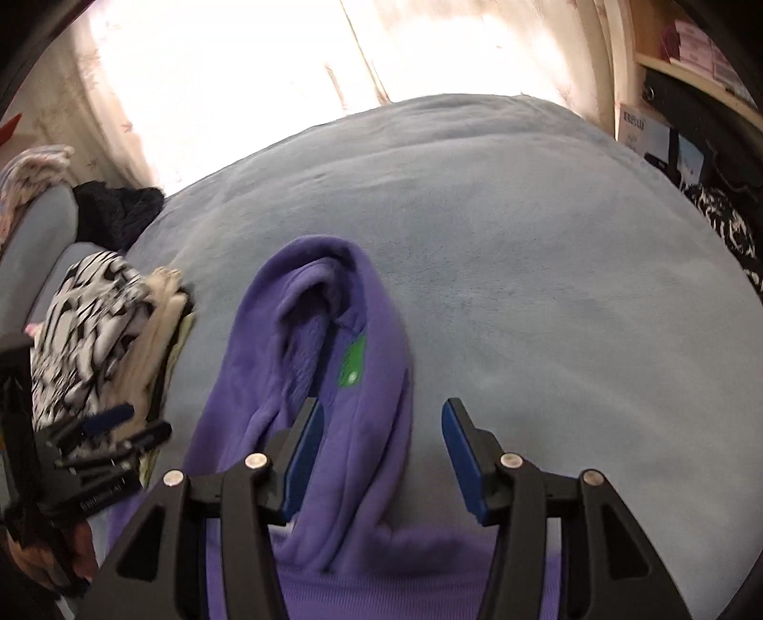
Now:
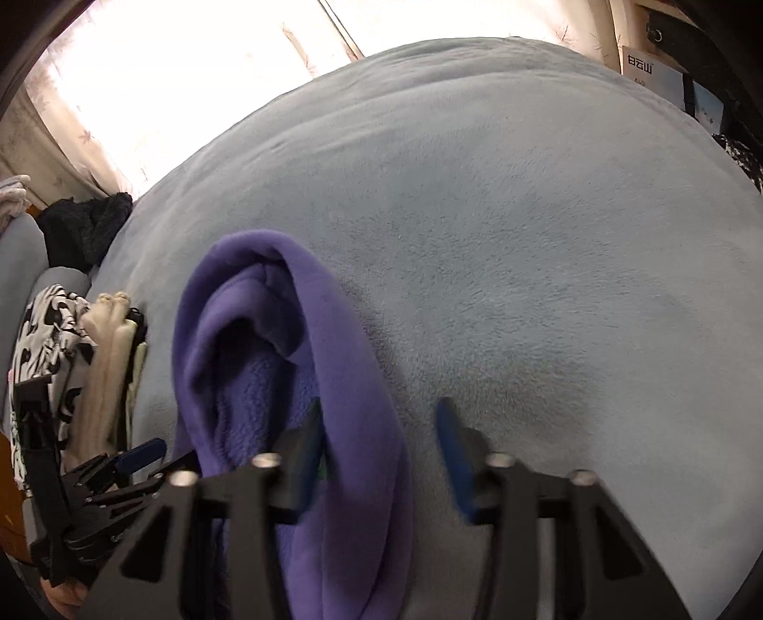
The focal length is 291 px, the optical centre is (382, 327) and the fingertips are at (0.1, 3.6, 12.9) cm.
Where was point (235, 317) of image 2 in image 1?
[318, 282]
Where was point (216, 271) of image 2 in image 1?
[296, 256]
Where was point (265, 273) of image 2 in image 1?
[333, 263]
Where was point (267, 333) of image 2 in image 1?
[331, 299]
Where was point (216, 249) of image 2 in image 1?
[300, 241]
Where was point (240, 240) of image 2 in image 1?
[319, 239]
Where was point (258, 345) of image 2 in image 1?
[320, 306]
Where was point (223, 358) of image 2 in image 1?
[295, 311]
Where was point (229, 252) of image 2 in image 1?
[310, 245]
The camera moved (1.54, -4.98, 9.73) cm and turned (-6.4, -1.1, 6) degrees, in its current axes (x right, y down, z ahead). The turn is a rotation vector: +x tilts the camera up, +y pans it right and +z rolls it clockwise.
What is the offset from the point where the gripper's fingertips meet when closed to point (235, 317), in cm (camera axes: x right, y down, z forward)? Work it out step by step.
Match in image 1: (318, 282)
Lens distortion: too large to triangulate
Estimated depth ≈ 12.6 cm
Right of the camera ≈ -7.0 cm
Down from the camera ≈ -0.5 cm
Offset = (right, down, depth) - fingertips = (-7.0, -0.5, 12.6) - (0.1, 3.6, 12.9) = (-7.1, -4.1, -0.3) cm
Is that point where the fingertips would close? no
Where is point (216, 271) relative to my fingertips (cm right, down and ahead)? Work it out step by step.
Match in image 1: (296, 256)
Lens distortion: too large to triangulate
Estimated depth ≈ 14.0 cm
Right of the camera ≈ -9.2 cm
Down from the camera ≈ -3.1 cm
Offset = (right, down, depth) - fingertips = (-9.2, -3.1, 14.0) - (0.1, 3.6, 12.9) = (-9.3, -6.7, 1.1) cm
Is that point where the fingertips would close? no
